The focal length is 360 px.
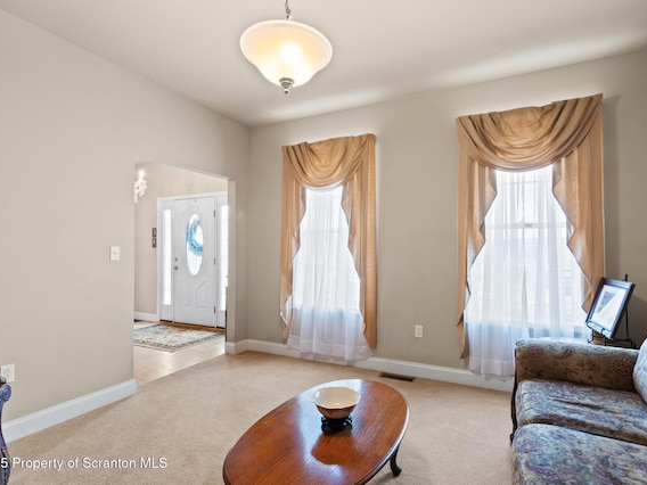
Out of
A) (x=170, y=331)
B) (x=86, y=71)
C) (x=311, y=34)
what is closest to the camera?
(x=311, y=34)

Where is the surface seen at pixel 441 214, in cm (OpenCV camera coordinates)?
(114, -27, 346)

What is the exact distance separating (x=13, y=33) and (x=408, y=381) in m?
4.08

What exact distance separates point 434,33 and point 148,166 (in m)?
5.46

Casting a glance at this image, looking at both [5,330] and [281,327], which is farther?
[281,327]

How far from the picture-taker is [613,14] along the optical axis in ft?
7.73

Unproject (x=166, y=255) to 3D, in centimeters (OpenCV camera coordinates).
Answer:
(-271, 23, 629)

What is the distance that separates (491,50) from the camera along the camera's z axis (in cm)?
281

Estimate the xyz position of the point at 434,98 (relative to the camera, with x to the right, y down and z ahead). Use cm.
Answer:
(109, -141, 351)

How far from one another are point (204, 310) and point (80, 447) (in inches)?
141

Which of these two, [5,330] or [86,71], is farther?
[86,71]

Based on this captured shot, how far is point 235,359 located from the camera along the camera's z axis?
13.8 ft

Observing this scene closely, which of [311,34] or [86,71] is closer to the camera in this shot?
[311,34]

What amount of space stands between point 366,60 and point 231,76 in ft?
4.05

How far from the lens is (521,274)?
3082 millimetres

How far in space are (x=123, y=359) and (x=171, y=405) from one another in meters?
0.63

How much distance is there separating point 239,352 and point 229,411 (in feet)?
5.43

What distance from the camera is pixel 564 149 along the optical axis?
2.88 m

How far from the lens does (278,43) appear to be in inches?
67.6

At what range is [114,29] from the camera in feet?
8.57

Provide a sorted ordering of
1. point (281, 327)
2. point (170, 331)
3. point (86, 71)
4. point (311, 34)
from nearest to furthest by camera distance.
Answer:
point (311, 34) → point (86, 71) → point (281, 327) → point (170, 331)

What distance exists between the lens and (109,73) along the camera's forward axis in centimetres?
305

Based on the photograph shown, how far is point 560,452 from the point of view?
1379mm
